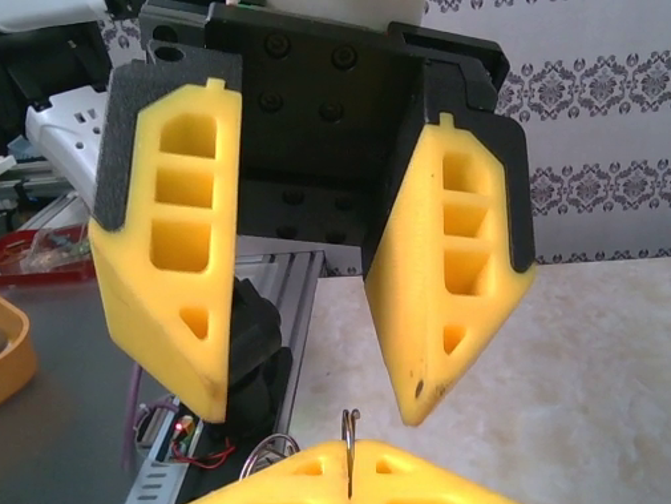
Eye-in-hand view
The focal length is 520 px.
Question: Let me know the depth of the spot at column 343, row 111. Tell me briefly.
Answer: Somewhere near 5.5 inches.

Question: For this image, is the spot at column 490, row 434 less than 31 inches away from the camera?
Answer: Yes.

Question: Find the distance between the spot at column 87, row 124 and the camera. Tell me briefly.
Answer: I'd say 16.0 inches.

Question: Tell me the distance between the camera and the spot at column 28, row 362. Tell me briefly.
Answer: The depth is 22.8 inches.

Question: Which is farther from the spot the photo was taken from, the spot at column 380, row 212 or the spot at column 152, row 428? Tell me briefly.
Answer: The spot at column 152, row 428 sits farther back.

